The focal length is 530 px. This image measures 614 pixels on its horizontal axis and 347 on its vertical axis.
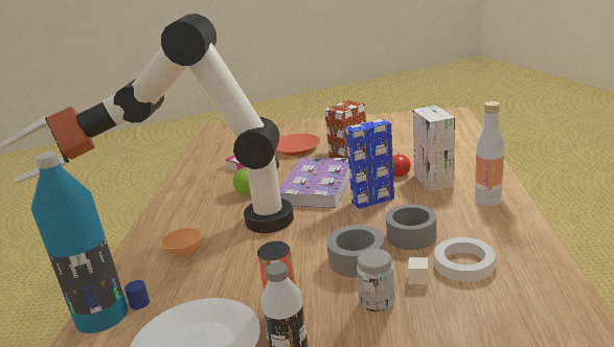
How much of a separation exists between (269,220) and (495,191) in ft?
1.645

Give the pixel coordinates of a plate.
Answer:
(192,344)

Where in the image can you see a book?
[316, 182]

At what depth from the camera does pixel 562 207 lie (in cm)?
234.8

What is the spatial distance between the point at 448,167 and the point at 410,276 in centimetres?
39.1

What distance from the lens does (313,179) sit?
1.314 metres

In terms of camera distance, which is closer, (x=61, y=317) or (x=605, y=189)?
(x=61, y=317)

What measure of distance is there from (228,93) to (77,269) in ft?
1.372

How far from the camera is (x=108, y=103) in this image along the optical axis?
121.2cm

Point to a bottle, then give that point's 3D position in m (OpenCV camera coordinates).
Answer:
[76,248], at (-0.360, 0.118, 0.868)

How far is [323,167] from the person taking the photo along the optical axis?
1.369 m

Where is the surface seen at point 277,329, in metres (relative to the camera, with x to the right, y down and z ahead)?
(-0.041, 0.224, 0.767)

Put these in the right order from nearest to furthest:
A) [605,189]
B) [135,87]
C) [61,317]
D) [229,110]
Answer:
1. [229,110]
2. [135,87]
3. [61,317]
4. [605,189]

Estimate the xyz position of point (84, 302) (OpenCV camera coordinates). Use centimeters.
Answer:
(-36.5, 21.3, 90.7)

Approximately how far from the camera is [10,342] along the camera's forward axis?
1958mm

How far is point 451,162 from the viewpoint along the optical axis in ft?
4.066

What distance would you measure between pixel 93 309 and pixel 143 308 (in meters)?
0.090

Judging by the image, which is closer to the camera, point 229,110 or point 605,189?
point 229,110

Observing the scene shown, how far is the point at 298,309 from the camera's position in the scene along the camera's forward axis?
767 millimetres

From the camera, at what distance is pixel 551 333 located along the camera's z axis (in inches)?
31.30
